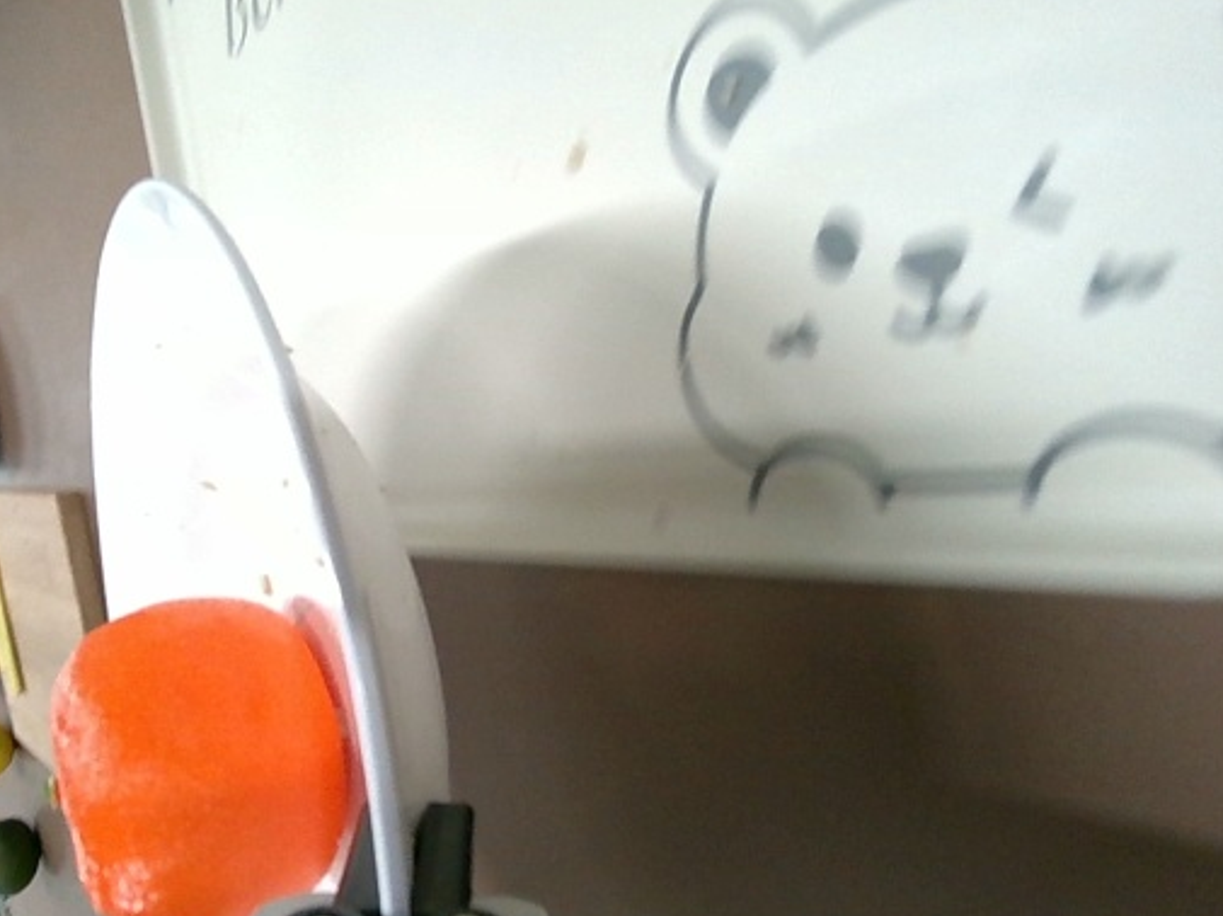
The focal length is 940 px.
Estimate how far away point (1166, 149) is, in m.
0.135
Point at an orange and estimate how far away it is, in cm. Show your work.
Position in the image: (199, 747)
Endpoints: (60, 802), (339, 728)
Size in the image = √((339 - 60)² + (802 - 728)²) = 289 px
Actual size ≈ 6.0 cm
Depth = focal length · actual size / size in the image = 940 · 6.0 / 289 = 19.5 cm
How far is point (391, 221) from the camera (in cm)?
28.3
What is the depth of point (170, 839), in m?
0.188
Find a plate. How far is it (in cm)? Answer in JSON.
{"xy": [238, 490], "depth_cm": 25.3}
